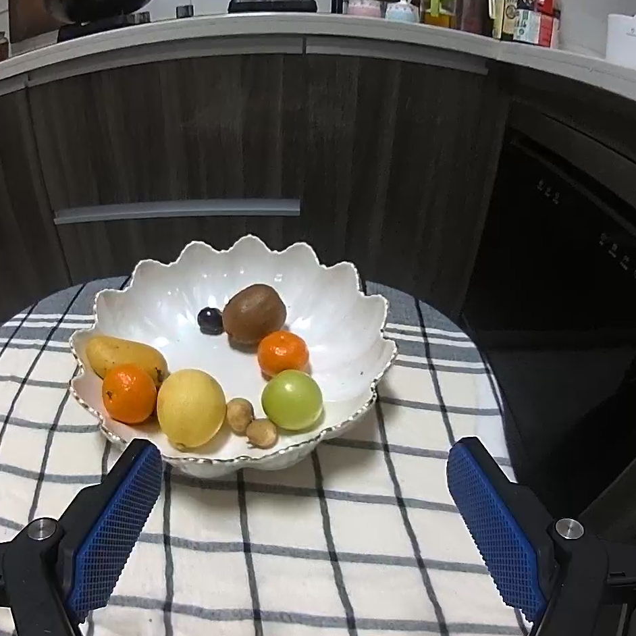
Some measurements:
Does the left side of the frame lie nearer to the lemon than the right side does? Yes.
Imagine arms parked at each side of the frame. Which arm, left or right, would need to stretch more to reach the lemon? Right.
